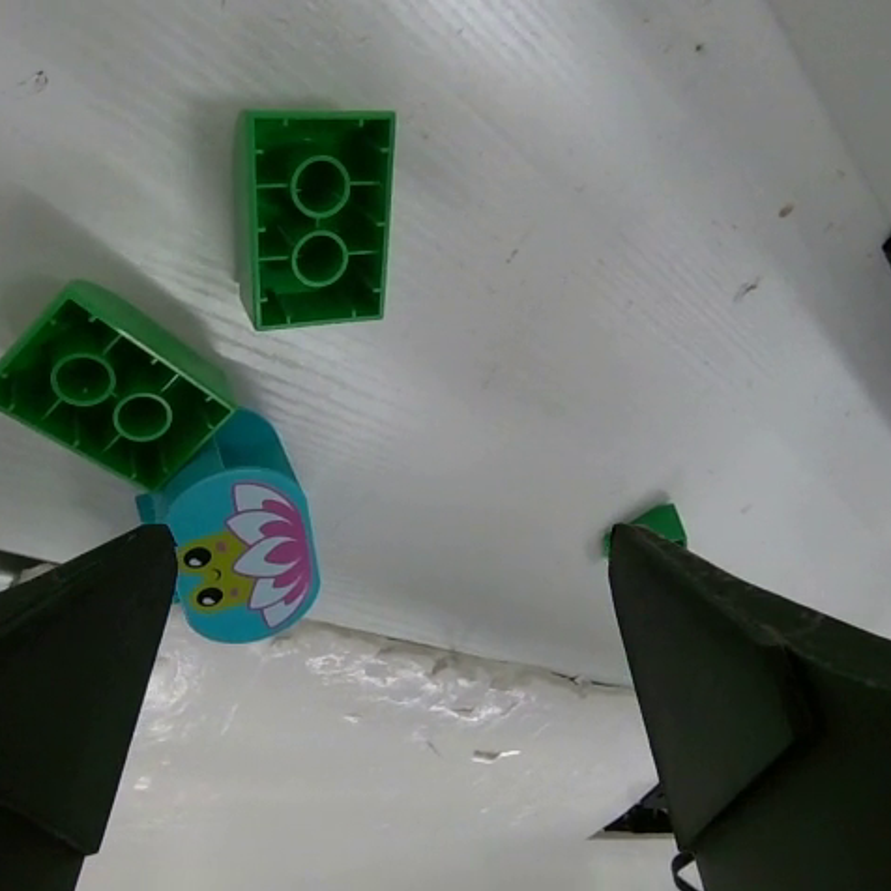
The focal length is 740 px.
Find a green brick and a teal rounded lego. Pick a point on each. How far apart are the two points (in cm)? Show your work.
Green brick: pixel (96, 375), depth ≈ 16.7 cm
Teal rounded lego: pixel (233, 506), depth ≈ 18.3 cm
Offset across the image ≈ 4.1 cm
Depth offset = 18.3 − 16.7 = 1.6 cm
Total distance = √(offset across the image² + depth offset²) = √(4.1² + 1.6²) = 4.4 cm
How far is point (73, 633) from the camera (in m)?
0.109
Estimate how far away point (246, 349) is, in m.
0.195
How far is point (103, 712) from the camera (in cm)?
11.9
